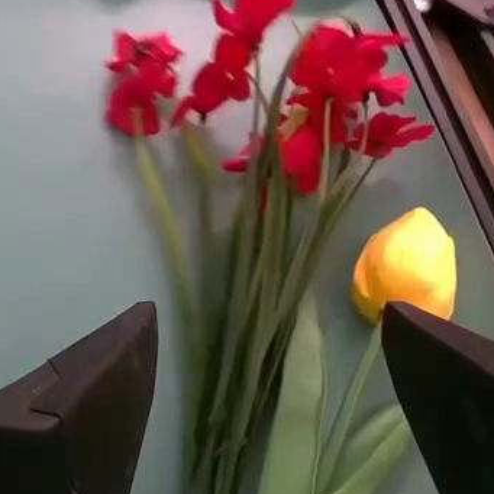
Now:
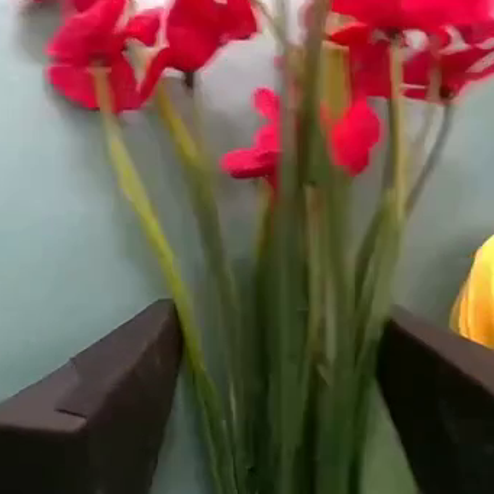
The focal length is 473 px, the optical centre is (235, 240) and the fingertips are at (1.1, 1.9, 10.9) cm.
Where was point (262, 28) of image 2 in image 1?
[252, 93]
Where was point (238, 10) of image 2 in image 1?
[239, 83]
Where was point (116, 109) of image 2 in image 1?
[145, 133]
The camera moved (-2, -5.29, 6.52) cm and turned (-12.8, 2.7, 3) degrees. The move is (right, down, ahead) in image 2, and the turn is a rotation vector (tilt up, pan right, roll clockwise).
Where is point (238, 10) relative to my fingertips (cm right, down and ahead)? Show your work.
Match in image 1: (239, 83)
Lens distortion: small
With the camera's turn undone = (239, 83) rotated by (12.8, -2.7, -3) degrees = (204, -46)
Disparity in y = -46 − 10 = -56 px
Pixels from centre = -46 − 240 = -286 px
Depth = (focal length × move down − pixels from centre × move ahead) / disparity = (473 × (-5.29) − (-286) × 6.52) / (-56) = (-2502.17 − (-1864.72)) / (-56) = -637.45 / (-56) = 11.4 cm
Right of the camera = (x − centre x) × depth / focal length = (238 − 235) × 11.4 / 473 = 0.1 cm
Down from the camera = (y − centre y) × depth / focal length = (10 − 240) × 11.4 / 473 = -5.5 cm
Offset = (right, down, depth) − fingertips = (0.1, -5.5, 11.4) − (1.1, 1.9, 10.9) = (-1.0, -7.4, 0.5) cm
If I closed now, would that point be between the fingertips? no
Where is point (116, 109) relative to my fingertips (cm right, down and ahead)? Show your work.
Match in image 1: (145, 133)
Lens distortion: small
With the camera's turn undone = (145, 133) rotated by (12.8, -2.7, -3) degrees = (104, 18)
Disparity in y = 18 − 109 = -91 px
Pixels from centre = 18 − 240 = -222 px
Depth = (focal length × move down − pixels from centre × move ahead) / disparity = (473 × (-5.29) − (-222) × 6.52) / (-91) = (-2502.17 − (-1447.44)) / (-91) = -1054.73 / (-91) = 11.6 cm
Right of the camera = (x − centre x) × depth / focal length = (116 − 235) × 11.6 / 473 = -2.9 cm
Down from the camera = (y − centre y) × depth / focal length = (109 − 240) × 11.6 / 473 = -3.2 cm
Offset = (right, down, depth) − fingertips = (-2.9, -3.2, 11.6) − (1.1, 1.9, 10.9) = (-4.0, -5.1, 0.7) cm
If I closed now, would that point be between the fingertips? no
